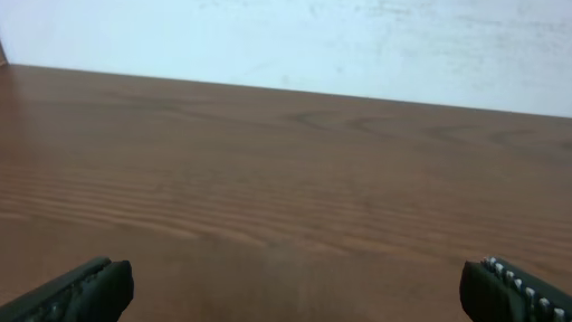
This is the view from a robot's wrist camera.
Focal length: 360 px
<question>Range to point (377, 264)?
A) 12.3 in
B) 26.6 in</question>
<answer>A</answer>
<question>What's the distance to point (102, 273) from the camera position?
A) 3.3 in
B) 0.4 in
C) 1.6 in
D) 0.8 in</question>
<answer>A</answer>
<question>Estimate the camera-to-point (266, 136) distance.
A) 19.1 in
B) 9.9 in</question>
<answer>A</answer>
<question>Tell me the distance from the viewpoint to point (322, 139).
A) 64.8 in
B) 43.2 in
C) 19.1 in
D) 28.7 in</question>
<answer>C</answer>
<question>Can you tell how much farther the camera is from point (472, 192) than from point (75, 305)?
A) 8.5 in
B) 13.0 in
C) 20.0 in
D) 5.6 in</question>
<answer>B</answer>
